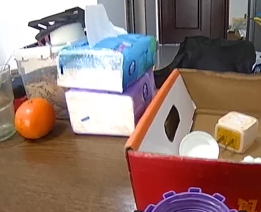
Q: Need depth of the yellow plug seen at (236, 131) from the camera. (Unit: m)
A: ~0.295 m
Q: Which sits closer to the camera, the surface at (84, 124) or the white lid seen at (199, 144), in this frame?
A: the white lid seen at (199, 144)
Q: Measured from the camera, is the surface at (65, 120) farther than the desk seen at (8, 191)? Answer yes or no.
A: yes
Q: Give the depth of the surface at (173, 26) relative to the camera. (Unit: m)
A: ~4.520 m
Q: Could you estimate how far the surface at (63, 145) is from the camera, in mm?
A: ~372 mm
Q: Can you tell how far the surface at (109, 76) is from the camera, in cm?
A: ~34.7 cm
